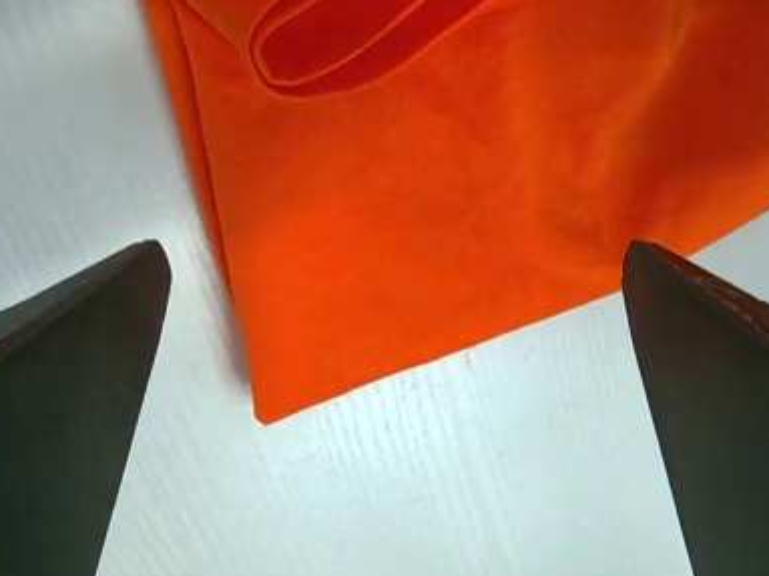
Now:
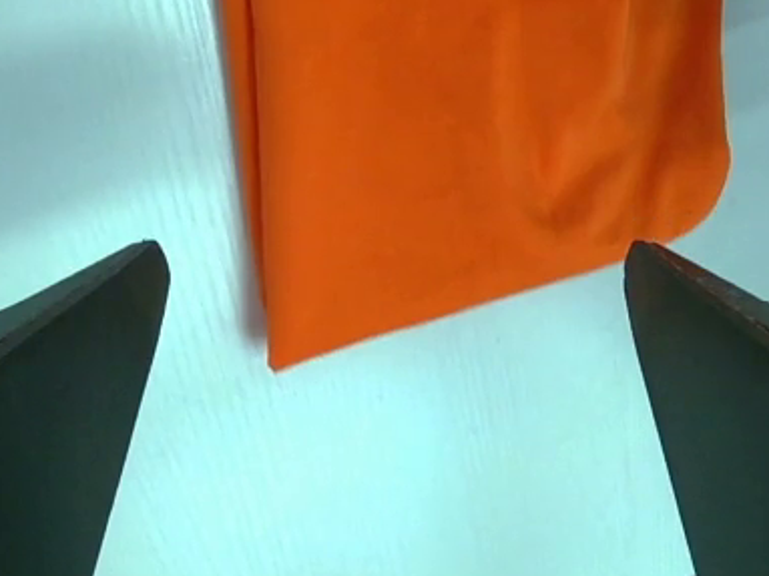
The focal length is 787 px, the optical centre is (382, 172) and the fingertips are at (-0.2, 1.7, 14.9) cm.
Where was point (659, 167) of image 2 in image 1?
[743, 141]
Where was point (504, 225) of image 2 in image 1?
[533, 242]
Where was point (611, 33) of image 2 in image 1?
[654, 0]
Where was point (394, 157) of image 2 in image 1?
[385, 178]
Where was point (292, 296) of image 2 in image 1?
[272, 346]
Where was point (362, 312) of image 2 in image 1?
[362, 355]
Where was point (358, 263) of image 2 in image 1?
[352, 303]
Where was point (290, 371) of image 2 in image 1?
[280, 422]
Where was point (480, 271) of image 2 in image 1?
[506, 295]
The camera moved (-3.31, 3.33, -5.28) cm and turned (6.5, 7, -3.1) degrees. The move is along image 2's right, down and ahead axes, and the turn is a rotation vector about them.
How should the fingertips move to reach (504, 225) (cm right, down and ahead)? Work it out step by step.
Same point in image 1: (533, 242)
Lens distortion: small
Corrected for the turn = (533, 242) rotated by (-6.5, -7, 3.1) degrees = (430, 337)
Parallax in y = 337 - 225 = 112 px
Pixels from centre = 337 - 172 = 165 px
Depth = (focal length × move down - pixels from centre × move ahead) / parallax = (787 × 3.33 - 165 × (-5.28)) / 112 = (2620.71 - (-871.2)) / 112 = 3491.91 / 112 = 31.2 cm
Right of the camera = (x - centre x) × depth / focal length = (504 - 382) × 31.2 / 787 = 4.8 cm
Down from the camera = (y - centre y) × depth / focal length = (225 - 172) × 31.2 / 787 = 2.1 cm
Offset = (right, down, depth) - fingertips = (4.8, 2.1, 31.2) - (-0.2, 1.7, 14.9) = (5.0, 0.4, 16.3) cm
Between the fingers? no
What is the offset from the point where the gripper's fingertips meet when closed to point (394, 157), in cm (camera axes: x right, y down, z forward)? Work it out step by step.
Same point in image 1: (385, 178)
Lens distortion: small
Corrected for the turn = (385, 178) rotated by (-6.5, -7, 3.1) degrees = (285, 266)
Parallax in x = 285 - 394 = -109 px
Pixels from centre = 285 - 382 = -97 px
Depth = (focal length × move right - pixels from centre × move ahead) / parallax = (787 × (-3.31) - (-97) × (-5.28)) / (-109) = (-2604.97 - 512.16) / (-109) = -3117.13 / (-109) = 28.6 cm
Right of the camera = (x - centre x) × depth / focal length = (394 - 382) × 28.6 / 787 = 0.4 cm
Down from the camera = (y - centre y) × depth / focal length = (157 - 172) × 28.6 / 787 = -0.5 cm
Offset = (right, down, depth) - fingertips = (0.4, -0.5, 28.6) - (-0.2, 1.7, 14.9) = (0.6, -2.2, 13.7) cm
Between the fingers? no
